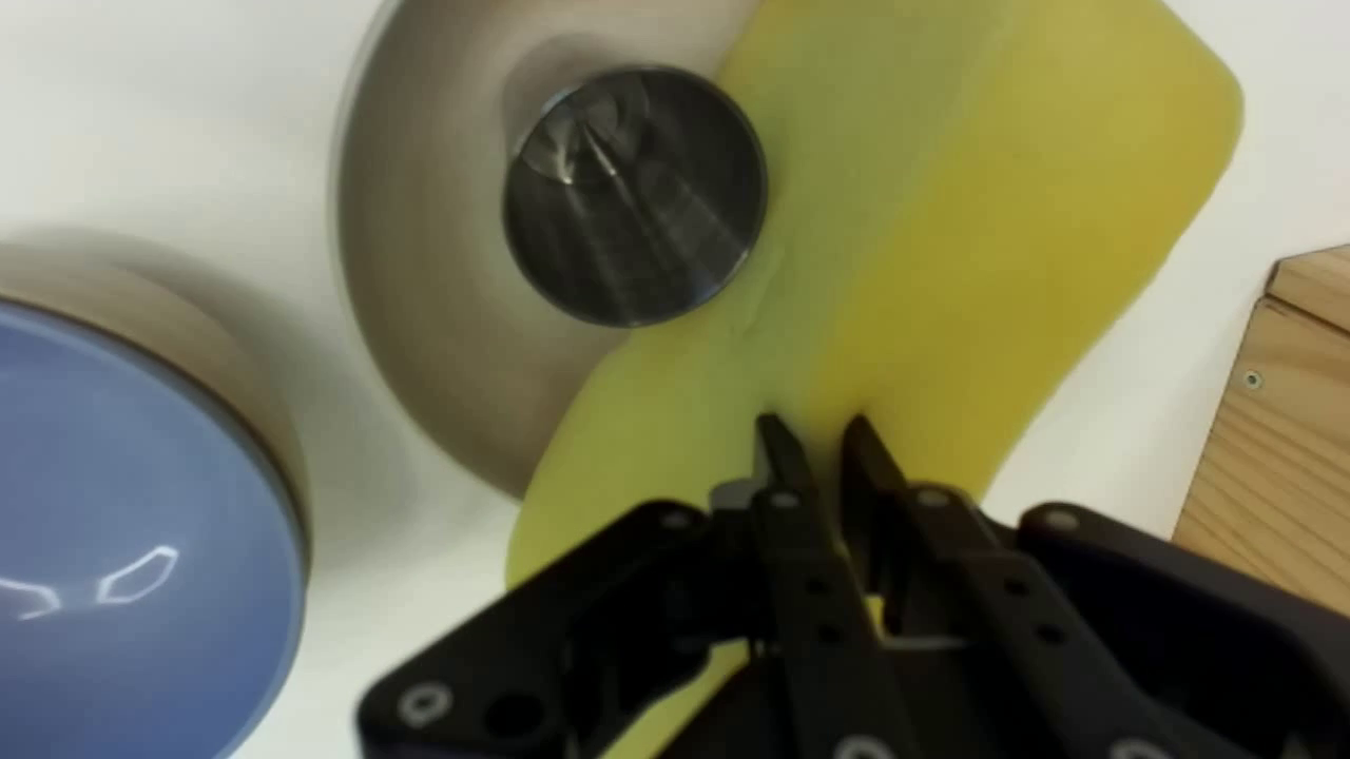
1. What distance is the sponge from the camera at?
14.5 centimetres
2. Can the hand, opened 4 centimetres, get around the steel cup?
No
